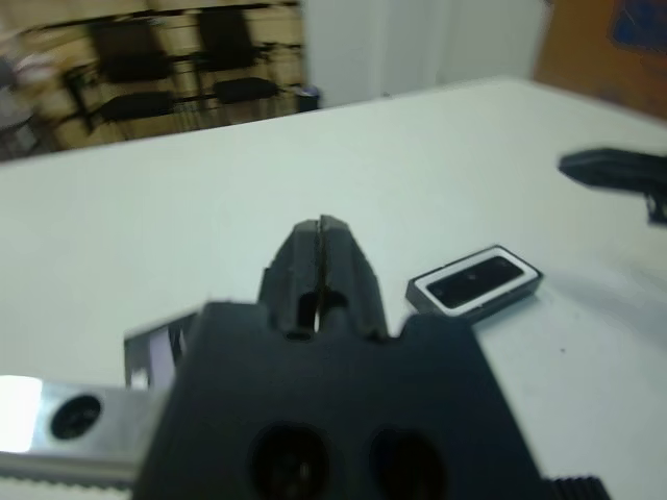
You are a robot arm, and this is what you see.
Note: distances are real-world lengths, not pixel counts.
**Question:** Any idea how far the spot at [359, 19] is from the spot at [151, 40]? Roughly is fine.
**Answer:** Roughly 1.7 metres.

**Question:** Tell me how far into the scene the spot at [401, 28] sits, measured from the camera. Roughly is fine.
**Answer:** Roughly 2.7 metres.

**Question:** From this vantage point, how far off is the spot at [88, 80]? Roughly is fine.
**Answer:** Roughly 2.2 metres.

**Question:** Judging by depth only, is the spot at [607, 240] nearer to the viewer than the spot at [151, 40]? True or false?
**Answer:** True.

**Question:** For the spot at [533, 331] and the spot at [129, 66], whose distance to the camera is larger?
**Answer:** The spot at [129, 66].

